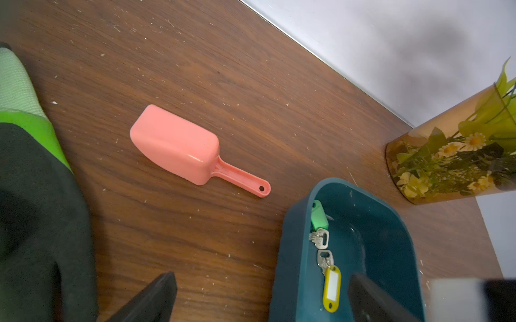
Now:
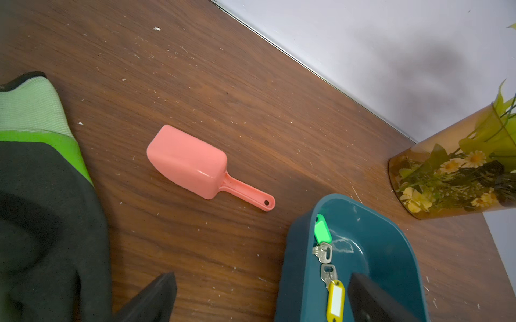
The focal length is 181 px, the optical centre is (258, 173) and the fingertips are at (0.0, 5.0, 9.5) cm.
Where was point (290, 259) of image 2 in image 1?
[286, 246]
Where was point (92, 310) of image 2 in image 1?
[74, 302]
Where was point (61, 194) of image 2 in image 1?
[36, 180]
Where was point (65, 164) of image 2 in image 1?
[38, 147]
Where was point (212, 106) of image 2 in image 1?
[203, 87]
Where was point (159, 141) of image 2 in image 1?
[143, 123]
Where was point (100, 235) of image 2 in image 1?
[81, 224]
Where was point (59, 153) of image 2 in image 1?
[30, 135]
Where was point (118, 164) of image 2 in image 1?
[99, 147]
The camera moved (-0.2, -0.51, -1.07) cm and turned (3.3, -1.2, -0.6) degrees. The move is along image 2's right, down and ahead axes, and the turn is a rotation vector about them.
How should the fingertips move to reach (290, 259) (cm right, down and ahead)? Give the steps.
Same point in image 1: (286, 246)
Lens distortion: small
Without the rotation = (286, 246) rotated by (-3.3, 1.2, 0.6) degrees = (290, 259)
Shift in x = 290 - 290 = 0 px, too small to triangulate
Depth ~ 18.6 cm
Right of the camera ~ 3.3 cm
Down from the camera ~ 8.2 cm
Offset = (right, down, depth) - fingertips = (3.3, 8.2, 18.6) - (0.0, 5.0, 9.5) = (3.3, 3.2, 9.1) cm
Would closing now pinch that exact spot? no
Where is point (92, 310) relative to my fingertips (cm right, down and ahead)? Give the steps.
Same point in image 1: (74, 302)
Lens distortion: small, but non-square pixels can throw off triangulation
Depth ~ 12.8 cm
Right of the camera ~ -11.9 cm
Down from the camera ~ 9.0 cm
Offset = (right, down, depth) - fingertips = (-11.9, 9.0, 12.8) - (0.0, 5.0, 9.5) = (-11.9, 4.0, 3.3) cm
Would closing now pinch that exact spot? no
